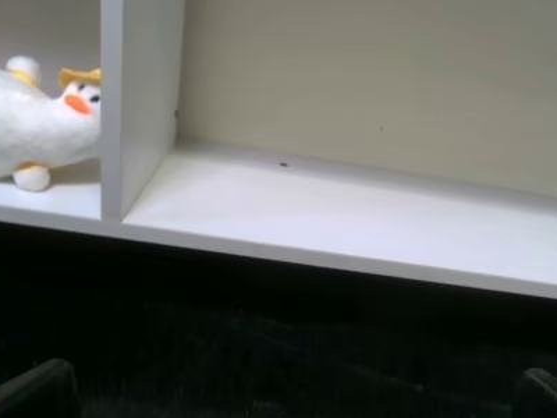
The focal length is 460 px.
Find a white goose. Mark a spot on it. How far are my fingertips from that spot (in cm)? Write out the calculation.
Where the fingertips would meet: pixel (297, 371), depth ≈ 9.9 cm
White goose: pixel (6, 116), depth ≈ 30.3 cm
Ahead = object depth − fingertip depth = 30.3 − 9.9 = 20.4 cm
Right of the fingertips ≈ -19.4 cm
Down from the fingertips ≈ -10.8 cm
Distance = √(ahead² + right² + down²) = √(20.4² + (-19.4)² + (-10.8)²) = 30.2 cm
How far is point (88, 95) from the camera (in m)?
0.319
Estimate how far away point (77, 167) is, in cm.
36.0
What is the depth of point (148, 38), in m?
0.312
